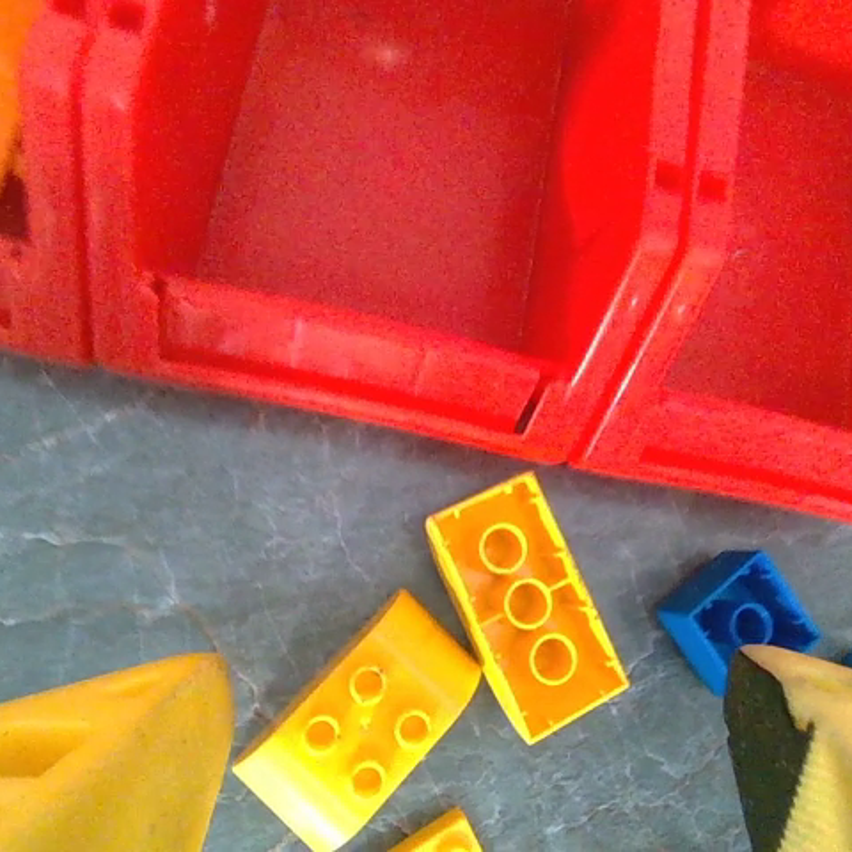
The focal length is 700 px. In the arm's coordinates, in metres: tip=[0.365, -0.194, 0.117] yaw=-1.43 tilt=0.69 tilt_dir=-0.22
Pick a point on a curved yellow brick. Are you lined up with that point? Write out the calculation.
Curved yellow brick: at (357, 719)
Going straight down, the gripper lands at: (378, 626)
Gap right in the picture ≈ -0.005 m
Gap up in the picture ≈ -0.022 m
Picture right, in the arm's axes = (cos(yaw), sin(yaw)) = (cos(-1.43), sin(-1.43)) = (0.140, -0.990)
Picture up, in the arm's axes = (-sin(yaw), cos(yaw)) = (0.990, 0.140)
Move = gap right * picture right + gap up * picture up = -0.005 * (0.140, -0.990) + (-0.022) * (0.990, 0.140) = (-0.022, 0.002) m
Goal = tip + move = (0.365, -0.194) + (-0.022, 0.002) = (0.343, -0.192) m
Length of the move = sqrt((-0.022)^2 + 0.002^2) = 0.022 m
Lined up (within 0.02 m)? 0.022 >= 0.02, so no
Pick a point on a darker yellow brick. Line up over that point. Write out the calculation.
Darker yellow brick: at (526, 604)
Going straight down, the gripper lands at: (378, 626)
Gap right in the picture ≈ 0.040 m
Gap up in the picture ≈ 0.004 m
Picture right, in the arm's axes = (cos(yaw), sin(yaw)) = (cos(-1.43), sin(-1.43)) = (0.140, -0.990)
Picture up, in the arm's axes = (-sin(yaw), cos(yaw)) = (0.990, 0.140)
Move = gap right * picture right + gap up * picture up = 0.040 * (0.140, -0.990) + 0.004 * (0.990, 0.140) = (0.010, -0.039) m
Goal = tip + move = (0.365, -0.194) + (0.010, -0.039) = (0.375, -0.233) m
Length of the move = sqrt(0.010^2 + (-0.039)^2) = 0.040 m
Lined up before moving (within 0.02 m)? 0.040 >= 0.02, so no
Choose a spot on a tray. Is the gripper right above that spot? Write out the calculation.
Tray: at (615, 382)
Going straight down, the gripper lands at: (378, 626)
Gap right in the picture ≈ 0.053 m
Gap up in the picture ≈ 0.058 m
Picture right, in the arm's axes = (cos(yaw), sin(yaw)) = (cos(-1.43), sin(-1.43)) = (0.140, -0.990)
Picture up, in the arm's axes = (-sin(yaw), cos(yaw)) = (0.990, 0.140)
Move = gap right * picture right + gap up * picture up = 0.053 * (0.140, -0.990) + 0.058 * (0.990, 0.140) = (0.065, -0.044) m
Goal = tip + move = (0.365, -0.194) + (0.065, -0.044) = (0.430, -0.238) m
Length of the move = sqrt(0.065^2 + (-0.044)^2) = 0.078 m
Lined up (within 0.02 m)? 0.078 >= 0.02, so no
